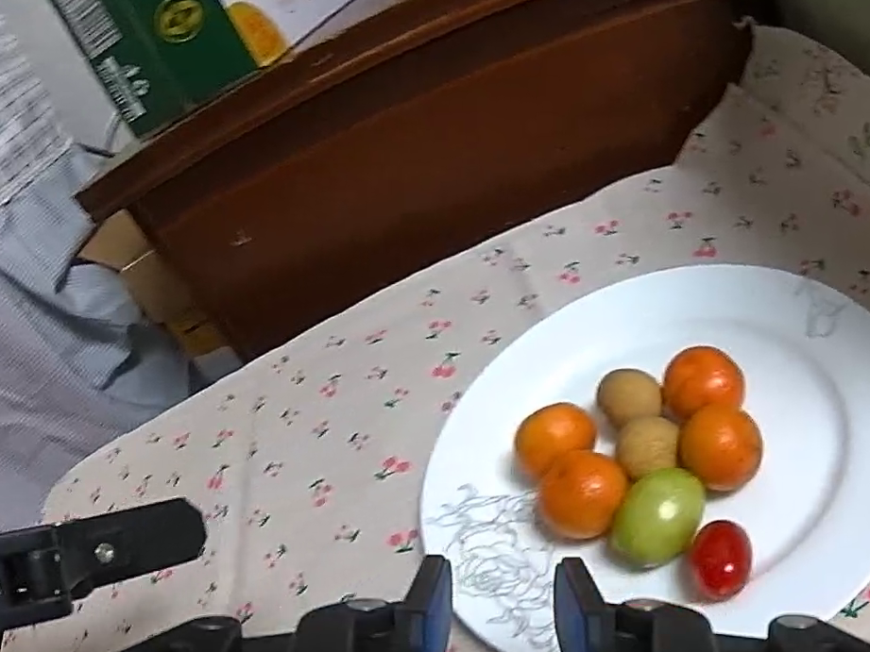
Query: What's the distance from my viewpoint to the green fruit at x=658, y=516?
Result: It's 22.8cm away.
Query: What is the distance between the camera and the white plate?
Result: Depth: 25.3cm.
Query: The green fruit at x=658, y=516 width?
Result: The green fruit at x=658, y=516: about 2.6cm.
Query: which is nearer, the red cherry tomato or the tan round fruit at x=648, y=440
Result: The red cherry tomato.
Query: Give me the direct distance from the tan round fruit at x=648, y=440 to the red cherry tomato at x=722, y=546.
Result: Somewhere around 5.3cm.
